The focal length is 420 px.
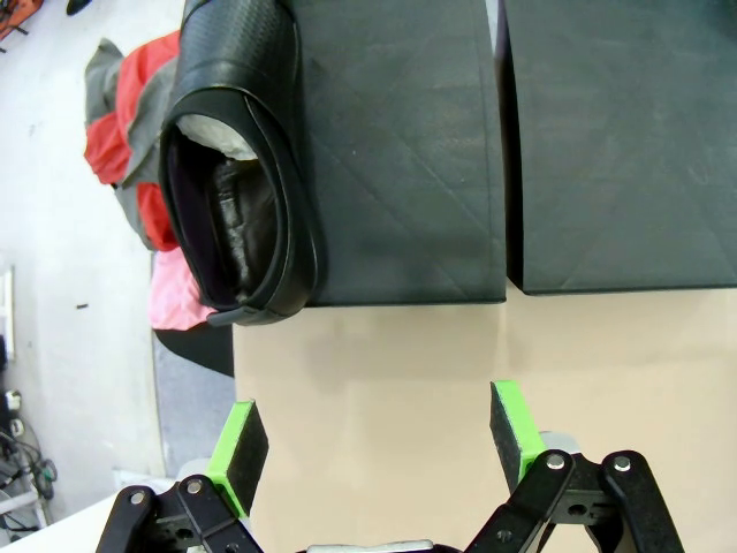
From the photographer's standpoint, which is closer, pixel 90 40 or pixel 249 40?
pixel 249 40

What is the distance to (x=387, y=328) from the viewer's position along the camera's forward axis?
1.136 feet

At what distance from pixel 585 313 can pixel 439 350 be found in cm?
12.7

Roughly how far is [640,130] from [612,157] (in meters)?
0.031

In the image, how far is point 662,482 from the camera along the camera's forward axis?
29.1 centimetres

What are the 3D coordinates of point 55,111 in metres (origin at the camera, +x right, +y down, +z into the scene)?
(-1.693, -0.920, 1.641)

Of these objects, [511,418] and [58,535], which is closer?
[511,418]

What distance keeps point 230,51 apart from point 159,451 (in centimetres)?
162.8

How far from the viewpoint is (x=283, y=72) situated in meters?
0.223

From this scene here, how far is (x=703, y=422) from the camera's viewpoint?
0.286 metres

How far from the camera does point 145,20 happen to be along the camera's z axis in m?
1.542

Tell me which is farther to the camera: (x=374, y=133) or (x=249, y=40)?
(x=374, y=133)

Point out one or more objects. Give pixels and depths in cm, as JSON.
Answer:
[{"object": "stand shoe", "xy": [236, 174], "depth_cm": 24.8}]

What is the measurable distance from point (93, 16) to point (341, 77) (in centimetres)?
249.5

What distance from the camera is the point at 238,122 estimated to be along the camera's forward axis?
0.182 metres

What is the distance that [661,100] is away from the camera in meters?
0.221

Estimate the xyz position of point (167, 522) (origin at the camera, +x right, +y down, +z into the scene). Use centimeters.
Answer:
(-5.0, 5.8, 8.1)

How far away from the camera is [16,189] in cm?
167.0
